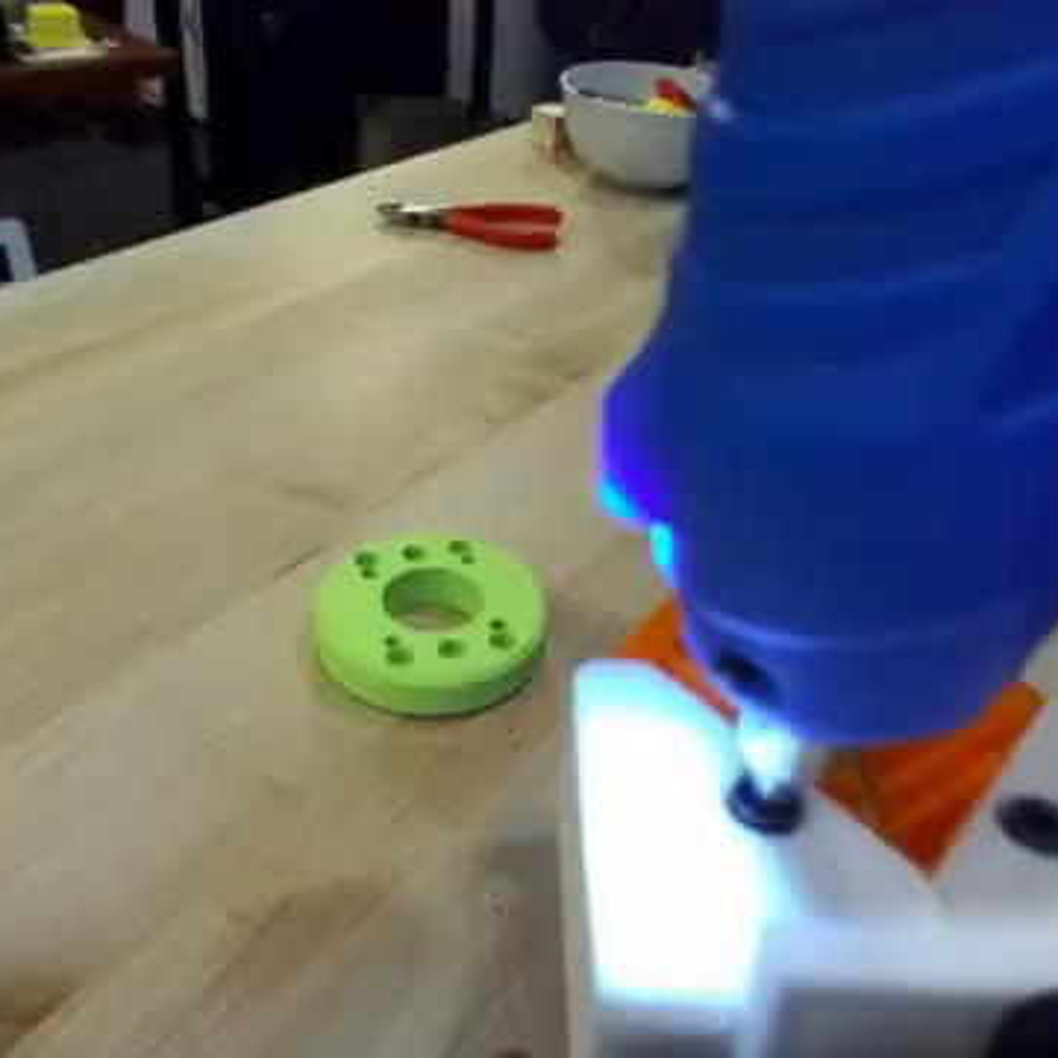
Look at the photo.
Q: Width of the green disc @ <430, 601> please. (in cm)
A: 8.5
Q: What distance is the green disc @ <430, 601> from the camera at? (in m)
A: 0.425
